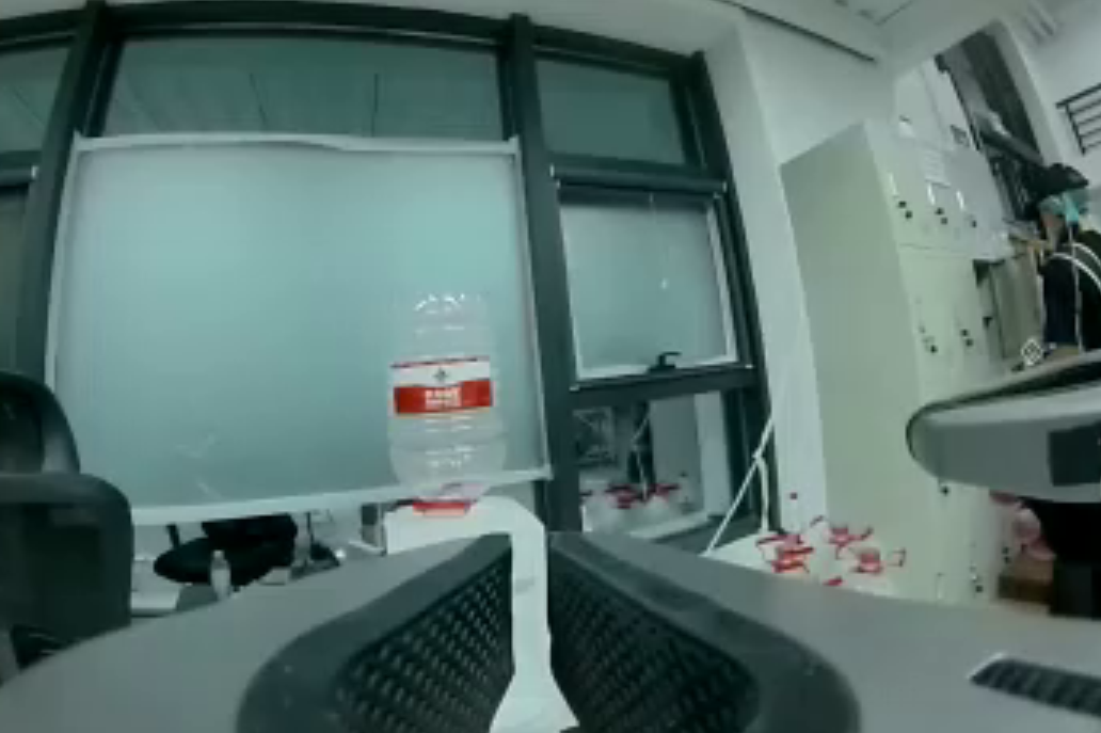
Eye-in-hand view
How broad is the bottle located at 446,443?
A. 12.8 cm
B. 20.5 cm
B
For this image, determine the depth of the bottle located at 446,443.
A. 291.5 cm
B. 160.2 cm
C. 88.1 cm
C
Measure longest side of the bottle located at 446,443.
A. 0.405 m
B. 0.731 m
A
